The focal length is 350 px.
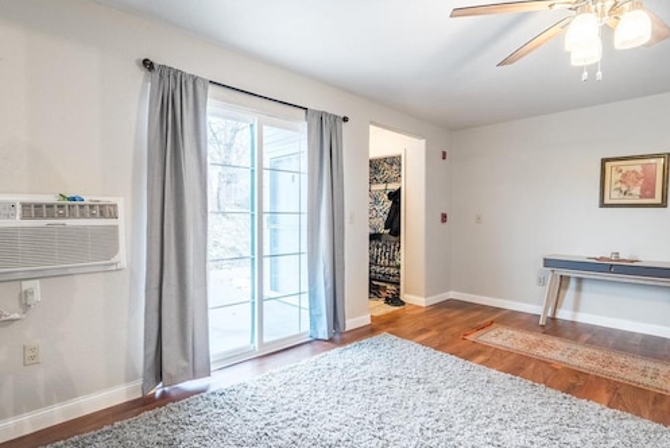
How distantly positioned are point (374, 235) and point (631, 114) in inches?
132

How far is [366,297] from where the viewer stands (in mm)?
3879

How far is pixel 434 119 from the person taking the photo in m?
4.59

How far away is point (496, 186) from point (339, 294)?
279 centimetres

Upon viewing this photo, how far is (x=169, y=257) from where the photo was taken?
2.27 meters

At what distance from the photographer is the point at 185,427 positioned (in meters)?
1.90

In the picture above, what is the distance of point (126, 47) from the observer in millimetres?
2190

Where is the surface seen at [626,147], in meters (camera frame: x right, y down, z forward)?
(3.10, -0.81, 3.84)

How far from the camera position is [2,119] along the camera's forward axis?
1.77 metres

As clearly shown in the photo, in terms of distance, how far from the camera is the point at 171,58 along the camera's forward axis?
2.38 metres

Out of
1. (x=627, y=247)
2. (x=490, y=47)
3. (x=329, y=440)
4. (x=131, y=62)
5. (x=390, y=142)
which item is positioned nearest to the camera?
(x=329, y=440)

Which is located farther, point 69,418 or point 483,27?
point 483,27

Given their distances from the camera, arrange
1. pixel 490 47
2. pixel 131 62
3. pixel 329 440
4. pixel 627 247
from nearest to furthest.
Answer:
1. pixel 329 440
2. pixel 131 62
3. pixel 490 47
4. pixel 627 247

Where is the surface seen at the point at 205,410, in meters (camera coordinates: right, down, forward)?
(-0.78, 1.13, 2.07)

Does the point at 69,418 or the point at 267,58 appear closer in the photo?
the point at 69,418

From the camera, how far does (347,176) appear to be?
12.0ft

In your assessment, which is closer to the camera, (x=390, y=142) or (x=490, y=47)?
(x=490, y=47)

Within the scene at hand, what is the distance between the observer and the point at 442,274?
16.6ft

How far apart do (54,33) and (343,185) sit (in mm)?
2390

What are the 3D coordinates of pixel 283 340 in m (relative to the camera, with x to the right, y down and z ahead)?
(-0.47, 1.06, 3.15)

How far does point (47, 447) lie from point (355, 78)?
10.9 feet

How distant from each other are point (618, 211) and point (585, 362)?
188cm

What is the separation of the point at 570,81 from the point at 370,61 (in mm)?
1927
